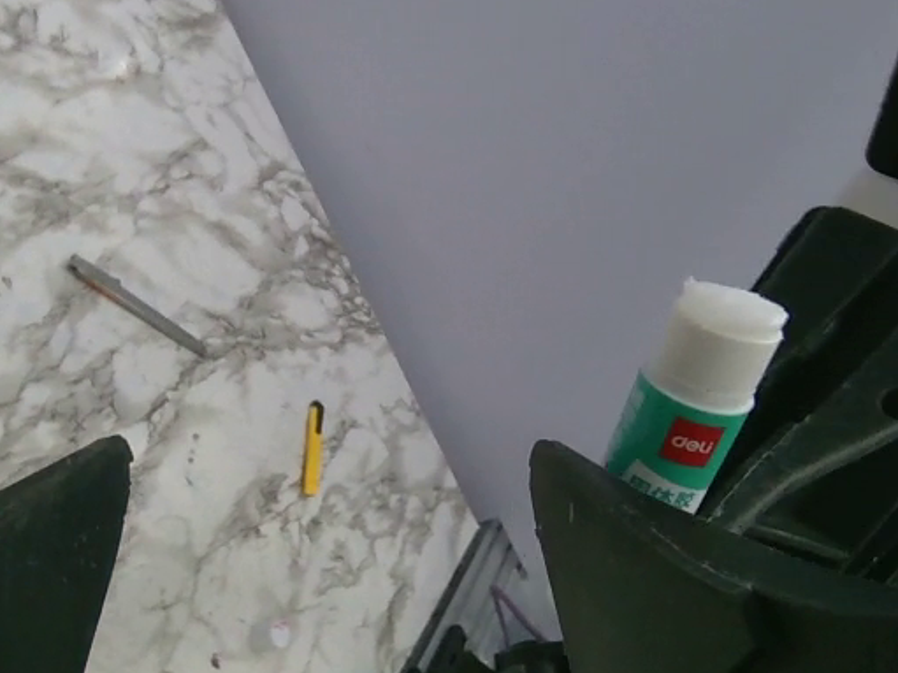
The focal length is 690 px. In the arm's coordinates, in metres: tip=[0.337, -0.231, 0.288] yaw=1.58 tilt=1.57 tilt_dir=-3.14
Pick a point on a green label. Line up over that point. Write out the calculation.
Green label: pixel (668, 447)
Spot straight below the gripper: (329, 455)
Offset right in the picture ≈ 0.015 m
Offset up in the picture ≈ -0.015 m
Picture right, in the arm's axes = (cos(yaw), sin(yaw)) = (cos(1.58), sin(1.58)) = (-0.009, 1.000)
Picture up, in the arm's axes = (-sin(yaw), cos(yaw)) = (-1.000, -0.009)
Move = offset right × picture right + offset up × picture up = 0.015 × (-0.009, 1.000) + (-0.015) × (-1.000, -0.009) = (0.015, 0.015) m
Target = tip + move = (0.337, -0.231) + (0.015, 0.015) = (0.352, -0.216) m
Distance to move = √(0.015² + 0.015²) = 0.021 m
Lined up already (within 0.02 m)? 0.021 ≥ 0.02, so no
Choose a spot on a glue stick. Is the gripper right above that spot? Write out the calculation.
Glue stick: pixel (689, 405)
Spot straight below the gripper: (329, 455)
Offset right in the picture ≈ 0.010 m
Offset up in the picture ≈ -0.012 m, after correcting for the viewing angle (in raw pixels, the point is above the landing spot)
Picture right, in the arm's axes = (cos(yaw), sin(yaw)) = (cos(1.58), sin(1.58)) = (-0.009, 1.000)
Picture up, in the arm's axes = (-sin(yaw), cos(yaw)) = (-1.000, -0.009)
Move = offset right × picture right + offset up × picture up = 0.010 × (-0.009, 1.000) + (-0.012) × (-1.000, -0.009) = (0.012, 0.010) m
Target = tip + move = (0.337, -0.231) + (0.012, 0.010) = (0.349, -0.221) m
Distance to move = √(0.012² + 0.010²) = 0.016 m
Lined up (within 0.02 m)? 0.016 < 0.02, so yes
